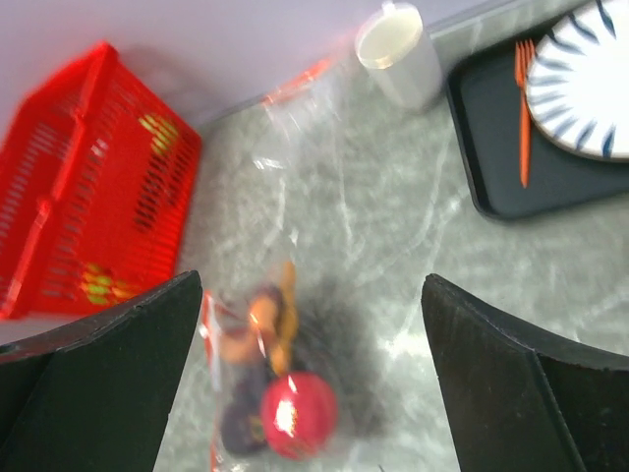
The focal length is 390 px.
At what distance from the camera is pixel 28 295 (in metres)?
0.473

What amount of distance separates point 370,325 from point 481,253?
15.2 cm

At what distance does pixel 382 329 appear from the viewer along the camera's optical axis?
452mm

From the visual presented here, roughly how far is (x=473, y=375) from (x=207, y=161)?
745 mm

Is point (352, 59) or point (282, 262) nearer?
point (282, 262)

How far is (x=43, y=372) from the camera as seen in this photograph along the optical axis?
6.8 cm

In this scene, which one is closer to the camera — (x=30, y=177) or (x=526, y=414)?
(x=526, y=414)

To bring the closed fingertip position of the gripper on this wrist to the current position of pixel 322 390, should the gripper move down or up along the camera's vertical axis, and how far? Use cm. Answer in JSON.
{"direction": "down", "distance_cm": 13.8}

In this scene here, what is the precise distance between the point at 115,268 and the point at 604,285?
2.065 ft

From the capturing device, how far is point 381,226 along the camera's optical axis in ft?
1.645

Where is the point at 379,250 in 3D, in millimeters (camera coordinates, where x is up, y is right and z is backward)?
(-20, 74, -491)

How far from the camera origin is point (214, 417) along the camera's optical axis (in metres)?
0.535

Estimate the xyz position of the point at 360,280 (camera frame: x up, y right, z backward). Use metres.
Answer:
(-0.059, 0.049, -0.492)

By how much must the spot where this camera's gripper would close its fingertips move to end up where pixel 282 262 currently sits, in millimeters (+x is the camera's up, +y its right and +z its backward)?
(-23, -53, -422)

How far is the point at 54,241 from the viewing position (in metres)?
0.504

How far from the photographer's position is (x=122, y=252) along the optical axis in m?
0.607

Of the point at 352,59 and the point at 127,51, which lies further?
the point at 127,51

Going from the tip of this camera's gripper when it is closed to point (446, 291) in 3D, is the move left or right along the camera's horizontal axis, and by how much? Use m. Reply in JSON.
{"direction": "right", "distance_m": 0.045}

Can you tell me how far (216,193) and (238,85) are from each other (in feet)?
0.694

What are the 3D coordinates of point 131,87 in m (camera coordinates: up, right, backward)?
(0.247, -0.321, -0.644)

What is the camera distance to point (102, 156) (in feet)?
1.923

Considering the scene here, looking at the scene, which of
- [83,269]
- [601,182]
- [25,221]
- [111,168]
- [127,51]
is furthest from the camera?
[25,221]

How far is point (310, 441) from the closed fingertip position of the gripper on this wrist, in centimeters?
27.9

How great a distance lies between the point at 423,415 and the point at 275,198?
1.250ft

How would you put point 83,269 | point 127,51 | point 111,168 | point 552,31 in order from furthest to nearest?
point 127,51, point 111,168, point 83,269, point 552,31

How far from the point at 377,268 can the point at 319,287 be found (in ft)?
0.284

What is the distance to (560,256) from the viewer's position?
37.8cm
